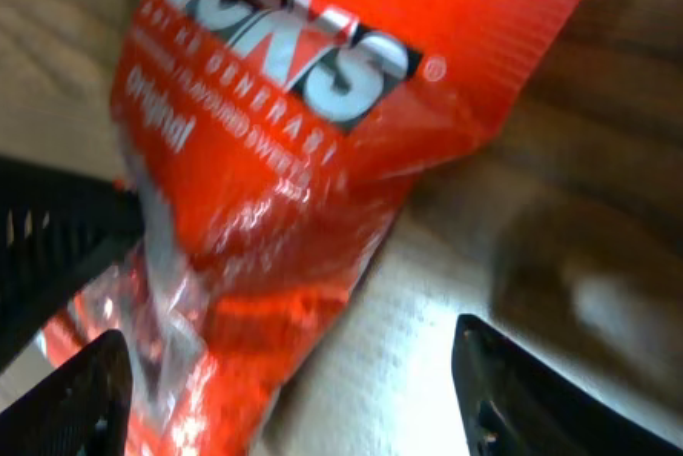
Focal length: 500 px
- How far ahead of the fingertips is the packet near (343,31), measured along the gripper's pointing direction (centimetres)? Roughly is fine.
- ~2cm.
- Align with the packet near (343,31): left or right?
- Right.
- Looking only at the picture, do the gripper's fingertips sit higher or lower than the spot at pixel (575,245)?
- Lower.
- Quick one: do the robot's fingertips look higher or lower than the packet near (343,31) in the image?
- Lower.
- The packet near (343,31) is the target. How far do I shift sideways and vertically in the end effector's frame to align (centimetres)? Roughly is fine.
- Right: 1cm, up: 6cm.
